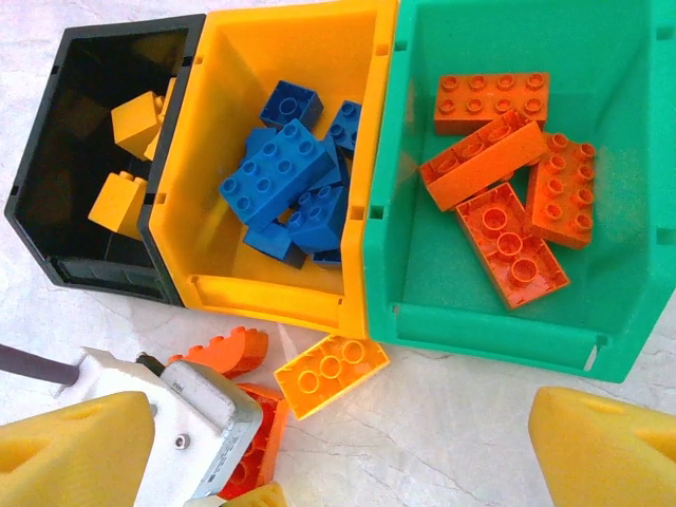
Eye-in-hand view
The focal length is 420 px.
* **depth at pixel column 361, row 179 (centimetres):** 19.7
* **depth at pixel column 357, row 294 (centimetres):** 20.7
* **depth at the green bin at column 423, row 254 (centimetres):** 25.4
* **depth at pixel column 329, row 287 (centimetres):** 26.8
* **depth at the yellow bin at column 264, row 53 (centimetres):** 26.7
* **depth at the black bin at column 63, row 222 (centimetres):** 29.9
